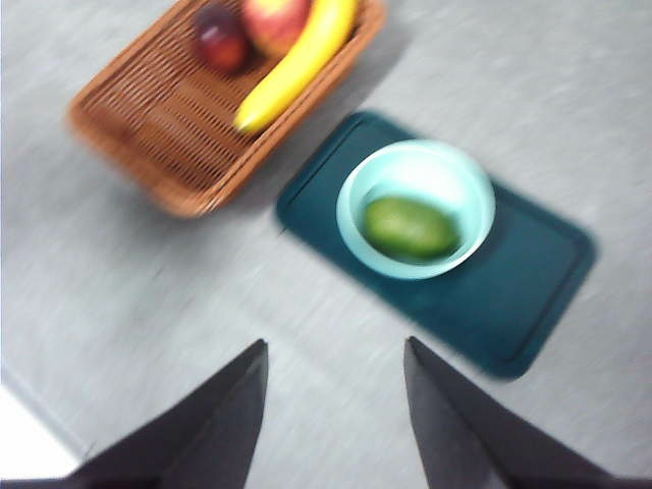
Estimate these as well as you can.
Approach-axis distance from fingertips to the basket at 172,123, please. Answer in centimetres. About 39.3 cm.
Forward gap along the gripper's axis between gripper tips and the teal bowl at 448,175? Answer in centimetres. Still 28.5 cm.
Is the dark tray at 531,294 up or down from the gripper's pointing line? You'd move down.
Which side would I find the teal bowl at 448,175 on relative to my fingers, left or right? The answer is right.
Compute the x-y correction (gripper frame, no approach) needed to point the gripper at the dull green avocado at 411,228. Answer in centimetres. Shift 6.2 cm right and 5.2 cm down.
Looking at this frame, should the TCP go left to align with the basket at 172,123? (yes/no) Yes
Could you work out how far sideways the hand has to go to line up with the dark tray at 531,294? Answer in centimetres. Best guess: 16.9 cm right.
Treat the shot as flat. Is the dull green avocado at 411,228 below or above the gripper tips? The dull green avocado at 411,228 appears above the gripper tips in the shot.
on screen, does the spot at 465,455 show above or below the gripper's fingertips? In the frame, the spot at 465,455 is below the gripper's fingertips.
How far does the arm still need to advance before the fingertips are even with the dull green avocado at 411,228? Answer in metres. Roughly 0.247 m.
